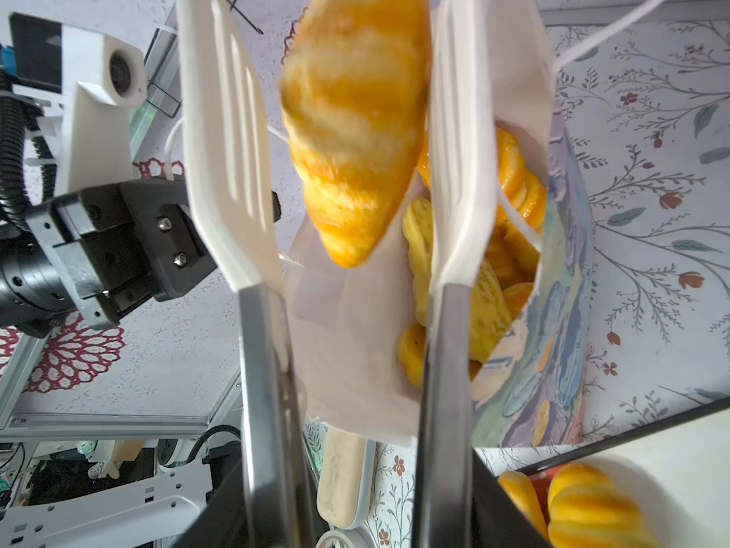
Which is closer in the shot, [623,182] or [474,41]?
[474,41]

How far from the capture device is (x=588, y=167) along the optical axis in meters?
0.35

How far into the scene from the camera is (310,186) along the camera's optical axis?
4.19 inches

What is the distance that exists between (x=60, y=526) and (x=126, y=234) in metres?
0.34

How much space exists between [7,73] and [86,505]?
392 millimetres

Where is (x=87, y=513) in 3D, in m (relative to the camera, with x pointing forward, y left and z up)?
(0.326, 0.294, -0.237)

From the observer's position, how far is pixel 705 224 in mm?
271

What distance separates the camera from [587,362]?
0.30 m

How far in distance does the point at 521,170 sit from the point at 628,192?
17.1 cm

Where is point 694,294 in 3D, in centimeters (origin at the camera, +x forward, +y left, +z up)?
(26.4, -28.1, -1.6)

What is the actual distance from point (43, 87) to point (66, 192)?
0.05 m

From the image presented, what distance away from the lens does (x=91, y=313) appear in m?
0.16

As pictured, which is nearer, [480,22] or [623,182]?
[480,22]

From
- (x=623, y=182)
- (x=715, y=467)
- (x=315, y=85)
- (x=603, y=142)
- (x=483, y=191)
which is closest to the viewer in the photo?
(x=483, y=191)

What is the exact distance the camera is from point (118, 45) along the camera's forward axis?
164 millimetres

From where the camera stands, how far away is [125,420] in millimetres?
655

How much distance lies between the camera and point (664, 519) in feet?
0.78
